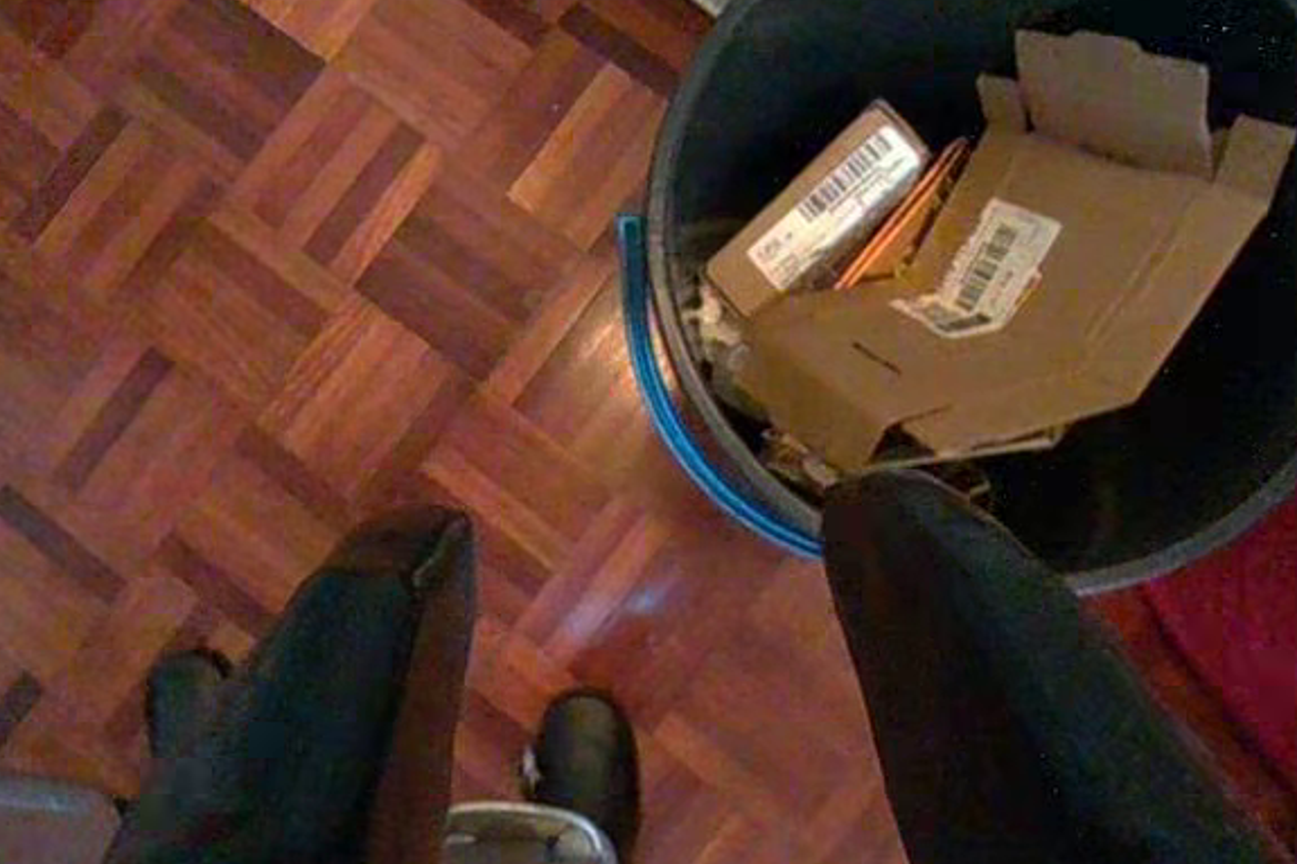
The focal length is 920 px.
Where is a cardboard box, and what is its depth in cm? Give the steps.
Pixel: (1099, 215)
Endpoints: (841, 468), (1208, 77)
Size in pixels = √((1208 − 841)² + (468 − 77)²) = 536 px
Actual size ≈ 22.0 cm
Distance = focal length × actual size / size in pixels = 920 × 22.0 / 536 = 37.8 cm
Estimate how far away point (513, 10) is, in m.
0.675
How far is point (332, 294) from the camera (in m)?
0.683
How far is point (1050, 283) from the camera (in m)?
0.418
